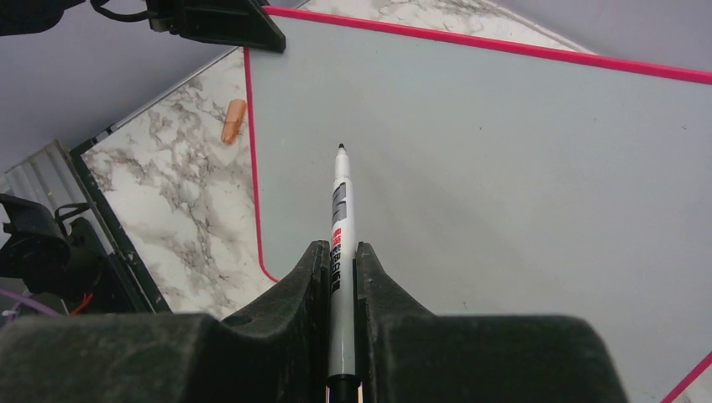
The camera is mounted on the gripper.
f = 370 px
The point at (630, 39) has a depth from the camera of 52.8 centimeters.
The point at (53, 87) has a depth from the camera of 58.0 centimeters.
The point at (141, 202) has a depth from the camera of 55.4 centimeters.
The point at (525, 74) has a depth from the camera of 24.0 centimeters.
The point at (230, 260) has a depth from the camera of 49.0 centimeters.
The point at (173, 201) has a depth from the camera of 54.6 centimeters.
